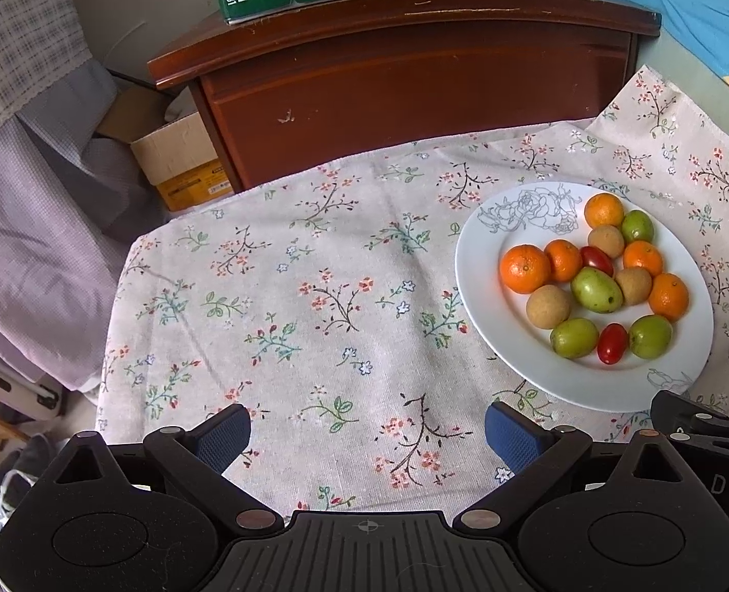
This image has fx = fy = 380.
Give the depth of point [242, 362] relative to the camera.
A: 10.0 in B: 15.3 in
A
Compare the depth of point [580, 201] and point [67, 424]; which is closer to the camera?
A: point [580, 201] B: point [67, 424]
A
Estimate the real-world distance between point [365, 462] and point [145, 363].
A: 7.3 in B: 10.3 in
A
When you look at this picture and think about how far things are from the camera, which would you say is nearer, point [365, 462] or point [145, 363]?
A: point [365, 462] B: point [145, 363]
A
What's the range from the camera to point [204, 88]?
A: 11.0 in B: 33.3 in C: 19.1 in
A
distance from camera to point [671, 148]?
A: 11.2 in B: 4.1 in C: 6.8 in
A
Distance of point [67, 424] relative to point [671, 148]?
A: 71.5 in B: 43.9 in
B
